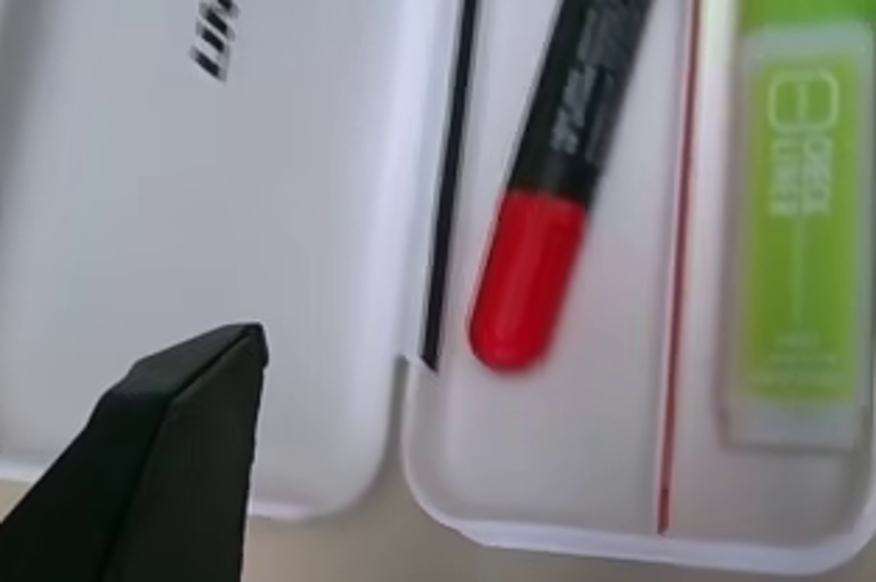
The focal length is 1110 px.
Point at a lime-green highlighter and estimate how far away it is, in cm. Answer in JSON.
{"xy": [810, 23], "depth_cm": 20.6}
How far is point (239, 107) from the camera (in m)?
0.20
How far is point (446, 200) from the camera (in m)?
0.22
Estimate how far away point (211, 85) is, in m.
0.19
